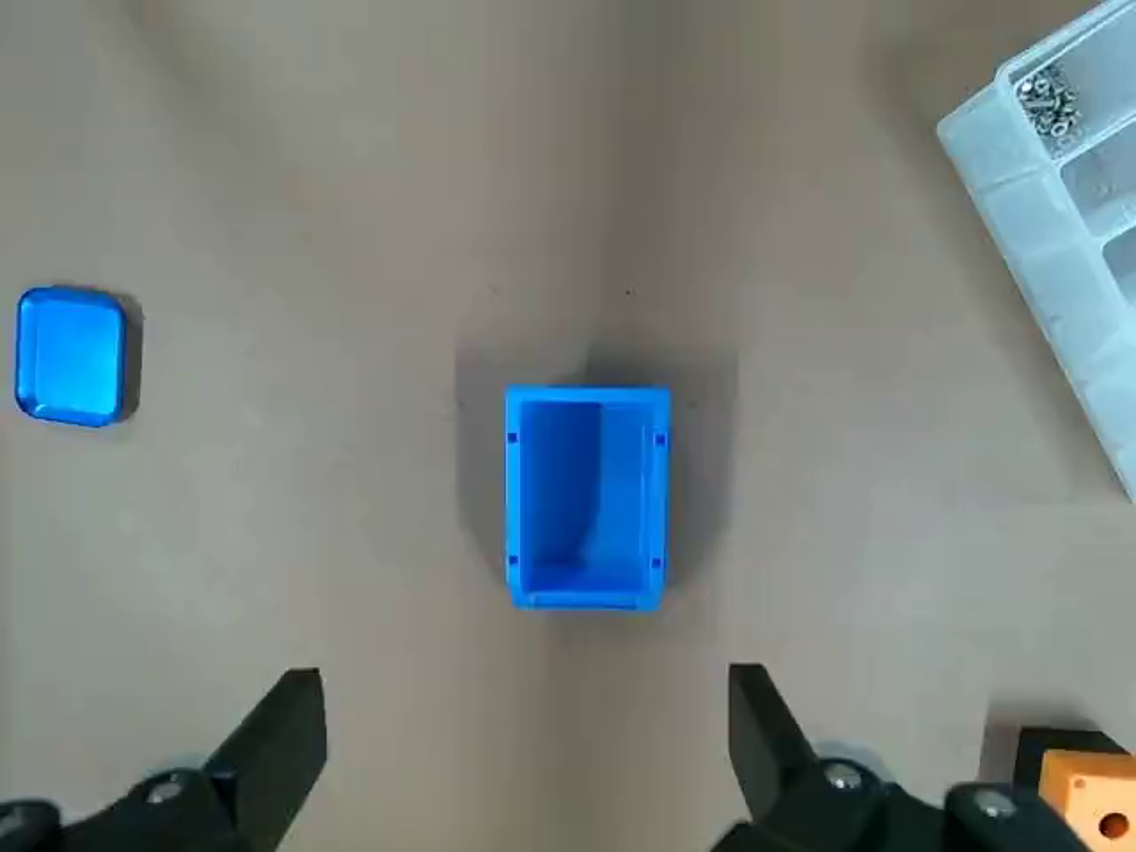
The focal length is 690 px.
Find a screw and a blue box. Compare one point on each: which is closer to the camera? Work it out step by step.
Screw: at (991, 803), depth ~ 8.9 cm
Blue box: at (586, 448), depth ~ 55.3 cm
Depths: 8.9 < 55.3
Closer: screw
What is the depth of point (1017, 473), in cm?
54.1
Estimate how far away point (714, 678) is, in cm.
57.7
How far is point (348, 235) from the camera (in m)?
0.54
